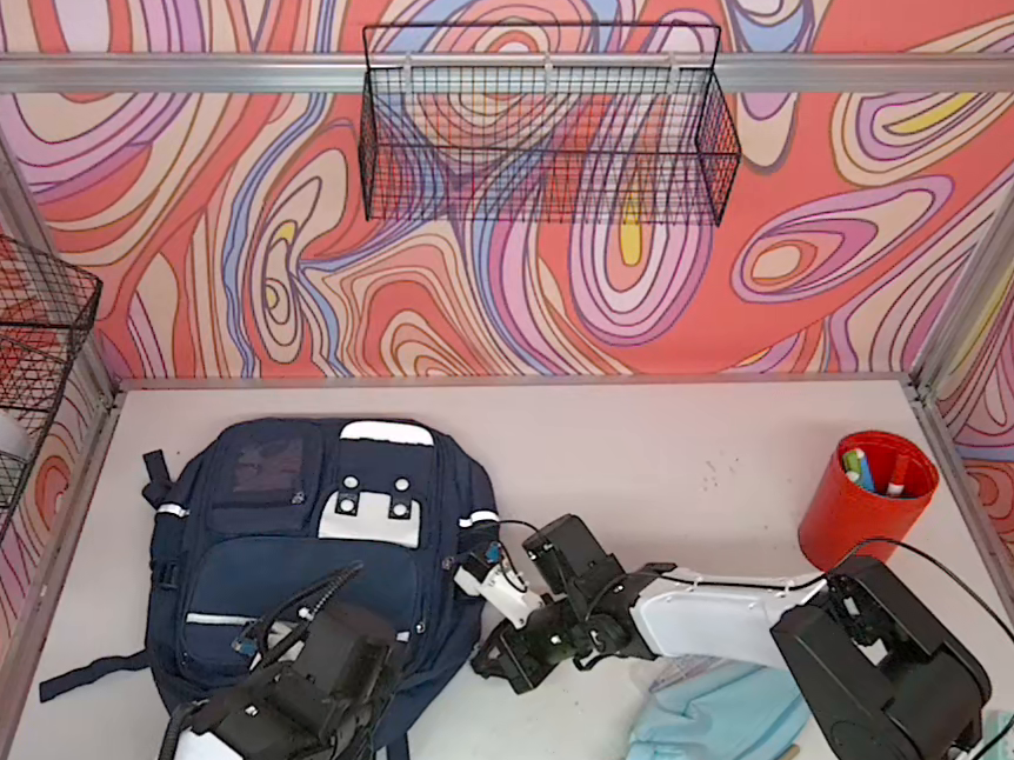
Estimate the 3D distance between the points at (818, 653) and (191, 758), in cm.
40.3
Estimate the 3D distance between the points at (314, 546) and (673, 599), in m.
0.423
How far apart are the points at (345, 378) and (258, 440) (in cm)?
24.2
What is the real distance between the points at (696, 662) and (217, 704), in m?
0.548
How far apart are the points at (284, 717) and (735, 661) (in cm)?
54.6
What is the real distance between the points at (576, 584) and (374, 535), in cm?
26.3
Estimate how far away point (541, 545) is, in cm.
81.1
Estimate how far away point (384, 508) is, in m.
0.976
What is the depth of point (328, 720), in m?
0.640
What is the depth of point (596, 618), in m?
0.763
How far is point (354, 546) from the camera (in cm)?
95.2
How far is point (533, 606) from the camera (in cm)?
89.0
